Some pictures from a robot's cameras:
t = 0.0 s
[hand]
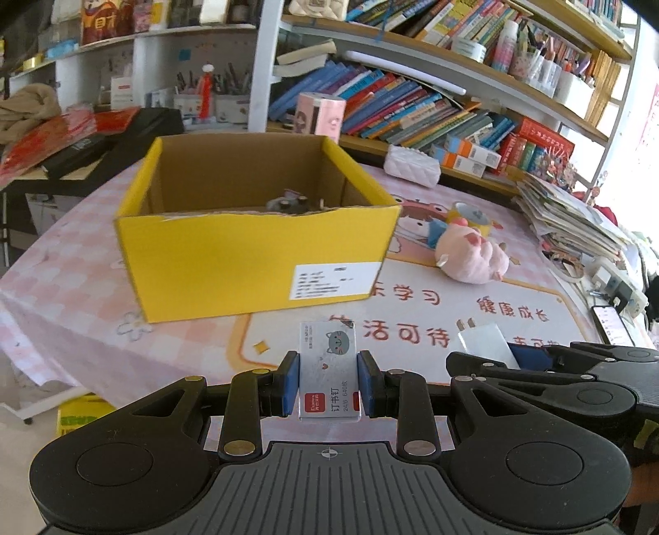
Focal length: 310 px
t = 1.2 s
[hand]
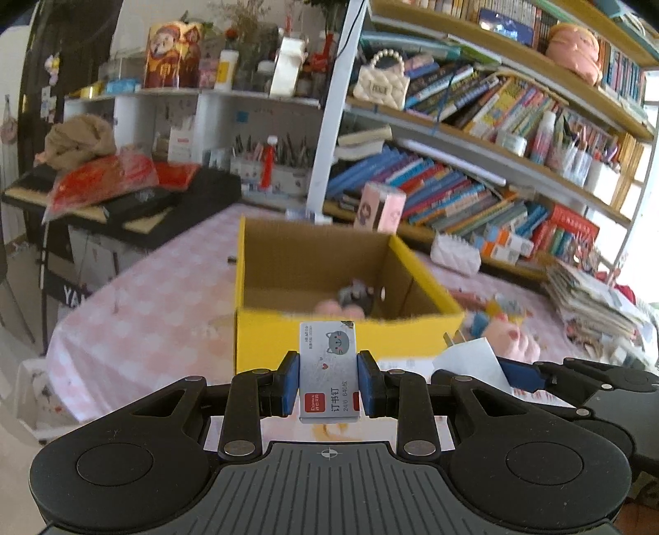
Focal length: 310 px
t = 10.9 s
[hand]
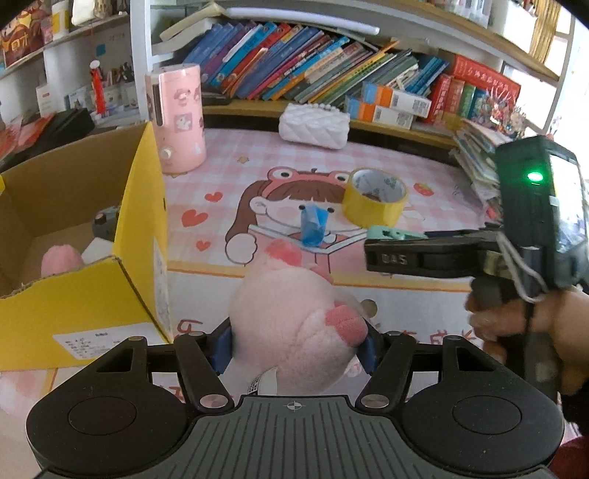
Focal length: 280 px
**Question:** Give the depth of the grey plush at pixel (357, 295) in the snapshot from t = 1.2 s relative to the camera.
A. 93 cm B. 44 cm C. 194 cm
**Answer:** B. 44 cm

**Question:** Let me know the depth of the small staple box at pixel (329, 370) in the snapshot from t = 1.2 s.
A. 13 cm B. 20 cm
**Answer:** A. 13 cm

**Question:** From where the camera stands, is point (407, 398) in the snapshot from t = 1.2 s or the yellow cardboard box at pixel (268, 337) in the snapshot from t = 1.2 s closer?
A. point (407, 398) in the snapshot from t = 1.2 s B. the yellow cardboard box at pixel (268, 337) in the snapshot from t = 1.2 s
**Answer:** A. point (407, 398) in the snapshot from t = 1.2 s

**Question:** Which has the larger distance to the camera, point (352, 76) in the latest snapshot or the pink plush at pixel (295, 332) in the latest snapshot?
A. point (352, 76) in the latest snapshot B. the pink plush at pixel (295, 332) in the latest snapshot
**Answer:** A. point (352, 76) in the latest snapshot

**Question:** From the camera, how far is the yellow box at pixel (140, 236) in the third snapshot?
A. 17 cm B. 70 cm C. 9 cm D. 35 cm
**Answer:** A. 17 cm

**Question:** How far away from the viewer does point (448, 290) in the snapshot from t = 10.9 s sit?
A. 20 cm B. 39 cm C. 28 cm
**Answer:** C. 28 cm

